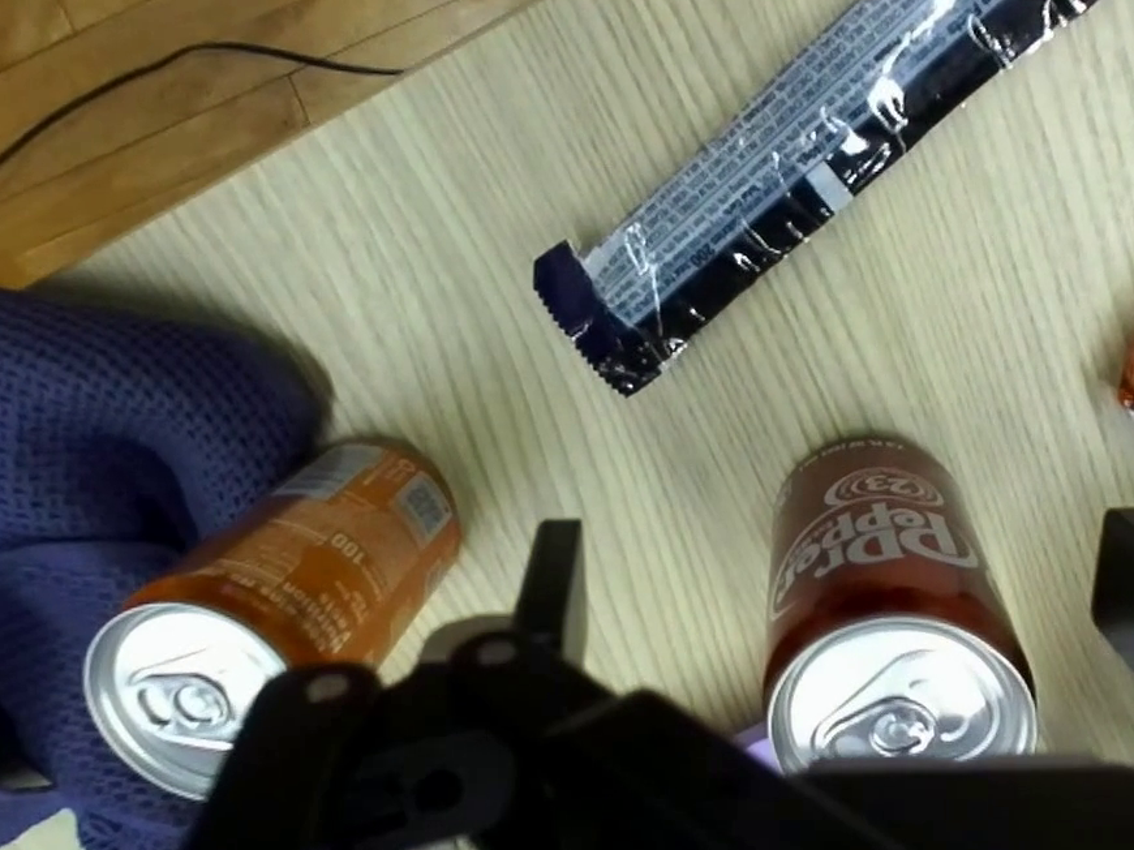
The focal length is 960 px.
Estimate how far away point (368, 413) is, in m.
0.301
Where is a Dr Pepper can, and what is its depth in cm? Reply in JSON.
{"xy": [888, 571], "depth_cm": 19.4}
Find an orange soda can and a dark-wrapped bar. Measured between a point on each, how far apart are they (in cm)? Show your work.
Orange soda can: at (330, 561), depth ~ 23.8 cm
Dark-wrapped bar: at (785, 183), depth ~ 24.1 cm
Difference in the image plane ~ 14.8 cm
Depth difference = 24.1 - 23.8 = 0.3 cm
Straight-line distance = sqrt(difference in the image plane**2 + depth difference**2) = sqrt(14.8**2 + 0.3**2) = 14.8 cm
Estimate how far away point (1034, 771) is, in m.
0.098
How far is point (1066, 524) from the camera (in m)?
0.281
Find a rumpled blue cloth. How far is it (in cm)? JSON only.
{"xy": [17, 416], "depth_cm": 26.5}
